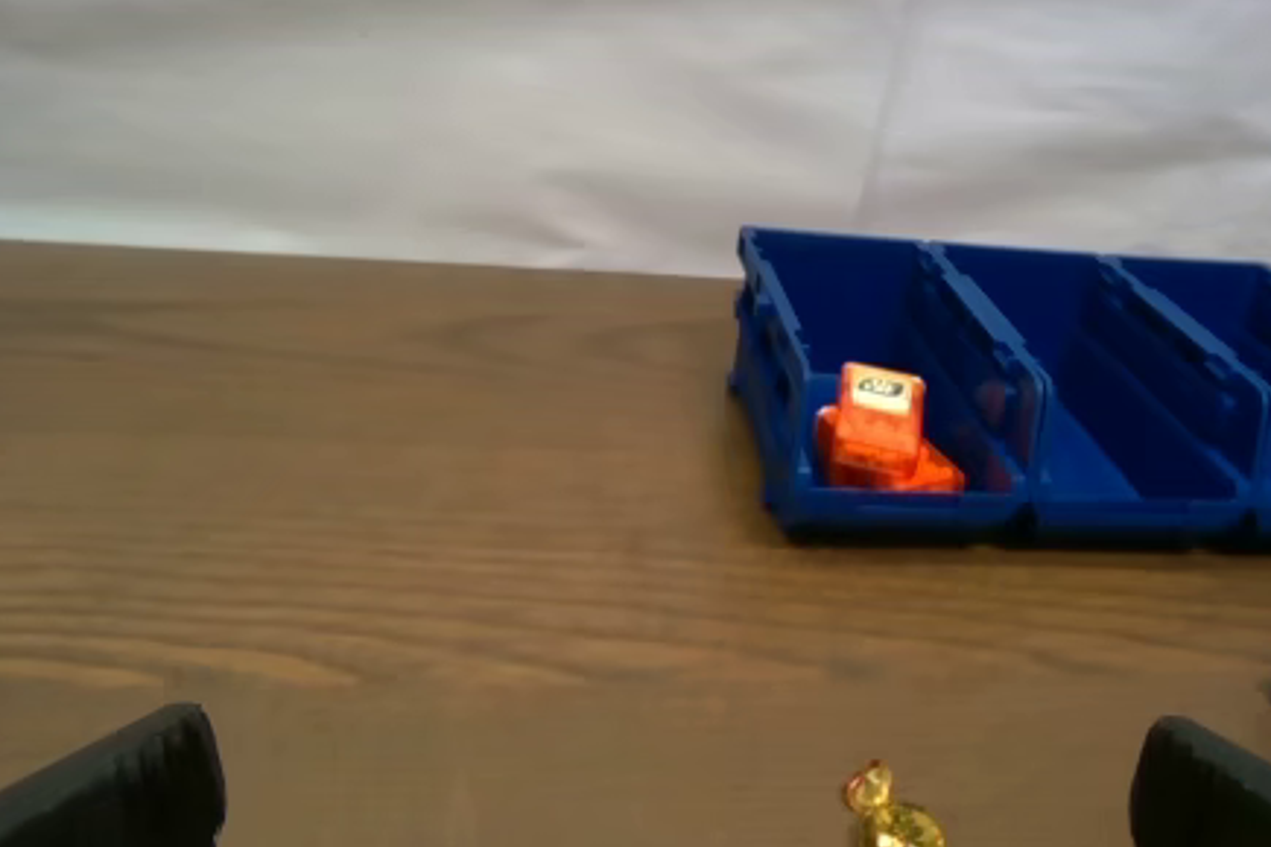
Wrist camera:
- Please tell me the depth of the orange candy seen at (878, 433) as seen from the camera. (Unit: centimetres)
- 39.4cm
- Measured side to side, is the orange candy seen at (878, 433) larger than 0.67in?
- yes
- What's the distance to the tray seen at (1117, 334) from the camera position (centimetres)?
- 47.3cm
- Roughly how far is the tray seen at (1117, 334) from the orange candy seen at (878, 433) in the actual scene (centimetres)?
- 16.7cm
